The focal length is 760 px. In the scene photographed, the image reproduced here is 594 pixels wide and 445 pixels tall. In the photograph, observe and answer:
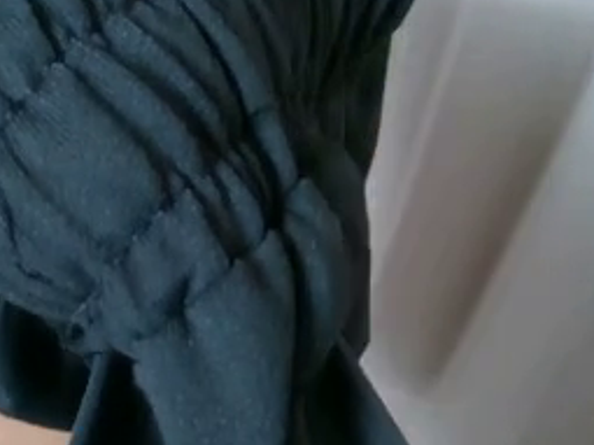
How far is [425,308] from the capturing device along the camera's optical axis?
1095mm

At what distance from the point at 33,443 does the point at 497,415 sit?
2.679ft

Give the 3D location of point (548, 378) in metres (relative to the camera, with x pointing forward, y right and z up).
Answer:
(0.978, 0.305, -0.195)

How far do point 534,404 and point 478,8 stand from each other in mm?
497

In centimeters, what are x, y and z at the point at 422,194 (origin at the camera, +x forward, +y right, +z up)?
(101.9, 15.7, 3.4)

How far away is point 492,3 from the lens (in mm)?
839

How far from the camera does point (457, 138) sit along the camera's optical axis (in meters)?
0.937

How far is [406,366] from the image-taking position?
116.8 cm

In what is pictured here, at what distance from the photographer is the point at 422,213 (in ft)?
3.376

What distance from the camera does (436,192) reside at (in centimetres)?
99.5

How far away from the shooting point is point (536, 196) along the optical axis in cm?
87.3

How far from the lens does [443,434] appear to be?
116.4cm

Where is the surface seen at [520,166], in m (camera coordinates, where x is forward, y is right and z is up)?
(0.886, 0.239, 0.059)

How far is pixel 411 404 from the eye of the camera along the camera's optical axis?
1189mm
